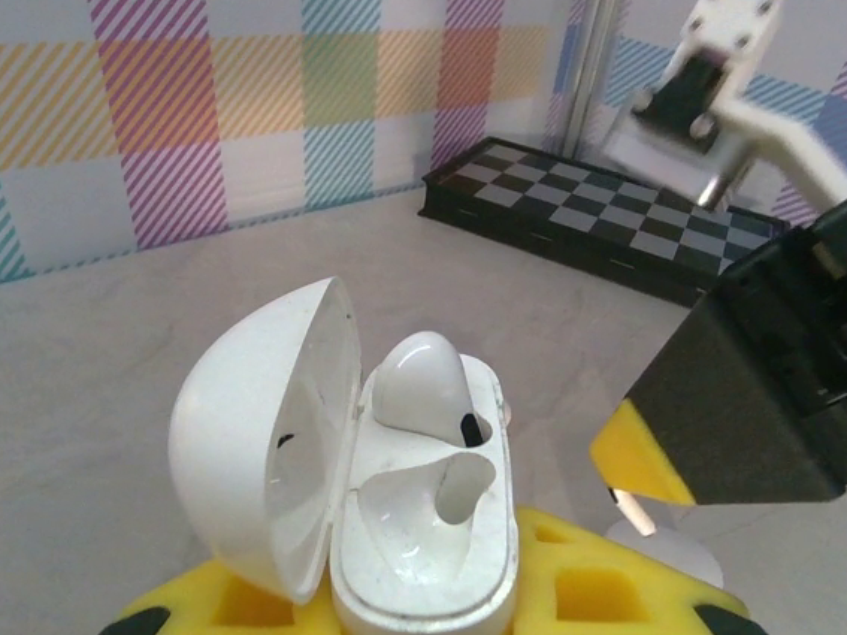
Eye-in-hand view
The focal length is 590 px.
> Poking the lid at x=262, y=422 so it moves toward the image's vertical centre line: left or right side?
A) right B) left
B
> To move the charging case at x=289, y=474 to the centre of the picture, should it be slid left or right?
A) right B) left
A
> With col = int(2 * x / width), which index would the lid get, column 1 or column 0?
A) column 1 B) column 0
B
